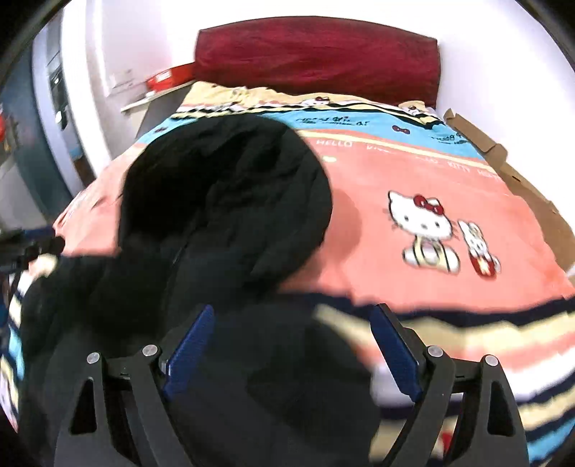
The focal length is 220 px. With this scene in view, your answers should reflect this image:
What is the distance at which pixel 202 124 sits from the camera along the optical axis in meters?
0.254

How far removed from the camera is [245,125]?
259 mm

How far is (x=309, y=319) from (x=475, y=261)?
13.23 inches

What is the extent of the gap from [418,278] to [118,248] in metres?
0.448

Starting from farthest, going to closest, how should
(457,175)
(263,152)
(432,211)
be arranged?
1. (457,175)
2. (432,211)
3. (263,152)

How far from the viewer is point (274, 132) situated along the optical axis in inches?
10.31

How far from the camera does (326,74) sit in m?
0.936

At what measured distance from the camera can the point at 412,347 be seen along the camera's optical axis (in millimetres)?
70

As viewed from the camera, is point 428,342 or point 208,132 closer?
point 428,342

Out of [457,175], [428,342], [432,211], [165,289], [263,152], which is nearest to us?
[428,342]

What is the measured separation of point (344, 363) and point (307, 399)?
48 millimetres

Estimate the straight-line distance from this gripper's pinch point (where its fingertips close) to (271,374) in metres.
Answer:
0.105

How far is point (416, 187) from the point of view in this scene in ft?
1.532

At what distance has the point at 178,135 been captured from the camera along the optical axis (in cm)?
25.0

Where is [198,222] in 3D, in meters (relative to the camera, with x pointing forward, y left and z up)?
(0.337, 0.153, 0.037)

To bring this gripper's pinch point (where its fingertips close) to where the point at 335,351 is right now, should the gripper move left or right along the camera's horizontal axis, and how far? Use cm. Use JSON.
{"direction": "right", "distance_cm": 3.9}

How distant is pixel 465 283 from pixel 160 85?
160.5 cm

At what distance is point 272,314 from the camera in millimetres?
226

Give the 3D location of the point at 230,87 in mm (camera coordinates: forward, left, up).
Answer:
(1032, 370, 929)

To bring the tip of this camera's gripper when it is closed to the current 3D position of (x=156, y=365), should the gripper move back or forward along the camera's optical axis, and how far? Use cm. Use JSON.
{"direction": "back", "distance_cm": 6.8}

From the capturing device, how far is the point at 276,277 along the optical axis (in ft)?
0.825

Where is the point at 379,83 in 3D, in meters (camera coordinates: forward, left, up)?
(0.920, -0.481, 0.896)

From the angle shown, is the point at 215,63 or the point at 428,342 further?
the point at 215,63

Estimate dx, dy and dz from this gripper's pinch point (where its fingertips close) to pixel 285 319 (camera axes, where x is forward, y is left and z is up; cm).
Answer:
(9.2, 0.9, -4.1)

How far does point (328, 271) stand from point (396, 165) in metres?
0.417

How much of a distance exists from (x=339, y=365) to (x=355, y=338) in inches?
1.96

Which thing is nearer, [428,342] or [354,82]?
[428,342]
